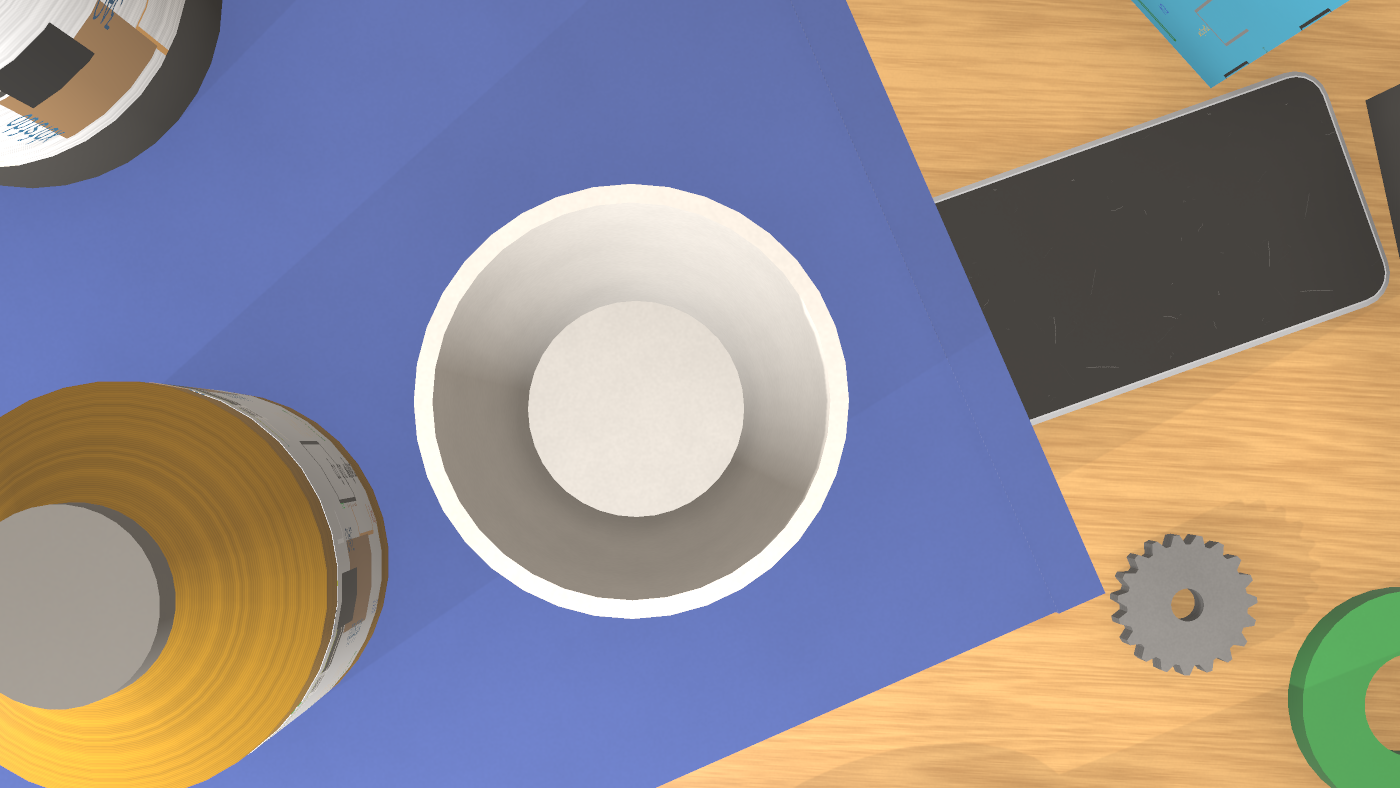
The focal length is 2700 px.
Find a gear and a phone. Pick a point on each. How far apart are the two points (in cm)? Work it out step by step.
Gear: at (1209, 611), depth ≈ 82.3 cm
Phone: at (1168, 244), depth ≈ 83.0 cm
Difference across the image ≈ 11.3 cm
Depth difference = 83.0 − 82.3 = 0.7 cm
Straight-line distance = √(difference across the image² + depth difference²) = √(11.3² + 0.7²) = 11.3 cm
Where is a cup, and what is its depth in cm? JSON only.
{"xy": [631, 401], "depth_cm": 53.7}
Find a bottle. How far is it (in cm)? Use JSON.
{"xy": [173, 580], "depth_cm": 41.2}
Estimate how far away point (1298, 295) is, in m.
0.831
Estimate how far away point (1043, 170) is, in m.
0.830
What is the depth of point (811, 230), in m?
0.543
